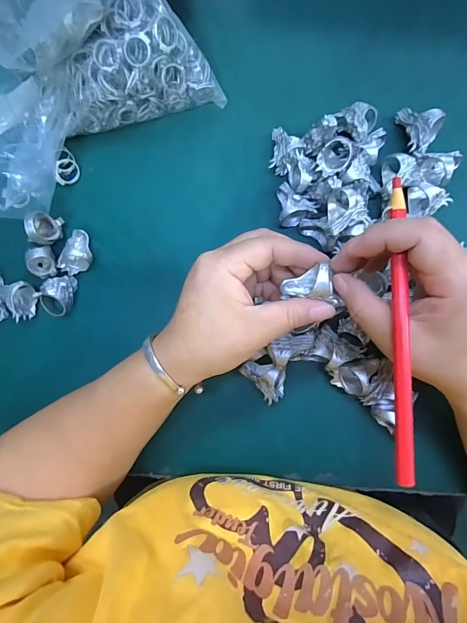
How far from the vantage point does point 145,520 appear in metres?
0.201

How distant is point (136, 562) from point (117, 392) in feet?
0.313

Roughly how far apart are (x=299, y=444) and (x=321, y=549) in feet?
0.302

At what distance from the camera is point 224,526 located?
0.201m

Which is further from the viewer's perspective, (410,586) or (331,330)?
(331,330)

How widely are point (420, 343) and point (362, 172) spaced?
159 mm

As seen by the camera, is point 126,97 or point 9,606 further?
point 126,97

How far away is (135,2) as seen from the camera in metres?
0.265

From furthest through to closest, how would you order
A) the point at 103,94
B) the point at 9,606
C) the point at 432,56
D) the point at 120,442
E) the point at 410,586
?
the point at 432,56
the point at 103,94
the point at 120,442
the point at 410,586
the point at 9,606

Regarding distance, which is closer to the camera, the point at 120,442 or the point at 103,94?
the point at 120,442

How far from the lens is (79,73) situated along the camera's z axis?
0.277 meters

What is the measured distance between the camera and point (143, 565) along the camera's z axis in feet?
0.555

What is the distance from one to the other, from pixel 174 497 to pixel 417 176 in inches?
11.95

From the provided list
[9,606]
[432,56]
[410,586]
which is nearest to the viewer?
[9,606]

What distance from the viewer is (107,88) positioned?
0.278 metres

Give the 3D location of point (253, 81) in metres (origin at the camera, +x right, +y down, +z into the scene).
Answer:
(0.018, -0.213, 0.320)

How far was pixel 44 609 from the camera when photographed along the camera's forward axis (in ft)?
0.483

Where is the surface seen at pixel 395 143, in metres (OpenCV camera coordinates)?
(0.142, -0.148, 0.304)

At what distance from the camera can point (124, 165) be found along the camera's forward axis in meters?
0.326

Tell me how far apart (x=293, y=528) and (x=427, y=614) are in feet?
0.240

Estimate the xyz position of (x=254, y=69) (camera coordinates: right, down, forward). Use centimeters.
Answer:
(2.0, -22.4, 32.1)

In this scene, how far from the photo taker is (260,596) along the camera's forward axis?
0.558 ft

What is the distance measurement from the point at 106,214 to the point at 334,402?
0.871 feet
